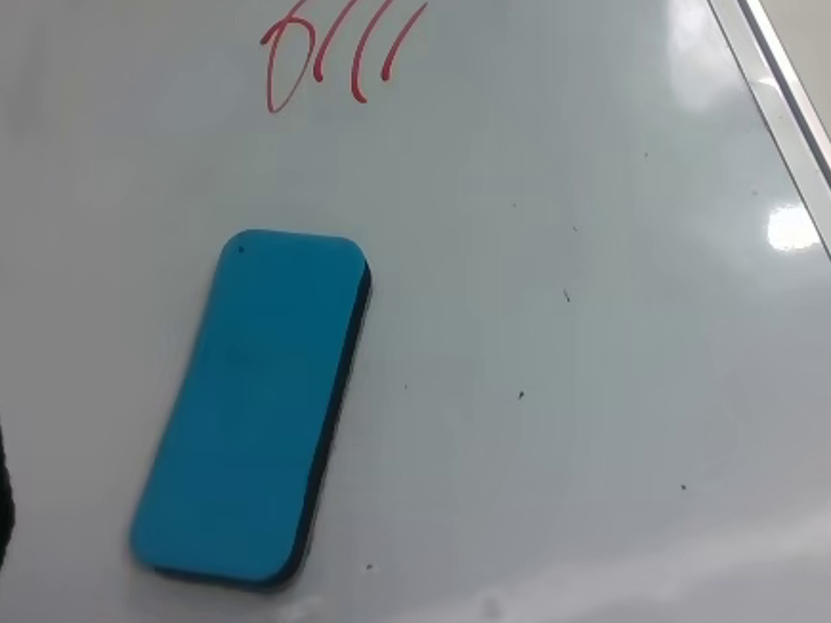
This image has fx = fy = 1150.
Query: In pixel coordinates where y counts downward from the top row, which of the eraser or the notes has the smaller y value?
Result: The notes.
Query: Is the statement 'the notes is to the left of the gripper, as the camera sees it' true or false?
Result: True.
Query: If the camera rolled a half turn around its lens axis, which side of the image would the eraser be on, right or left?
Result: Right.
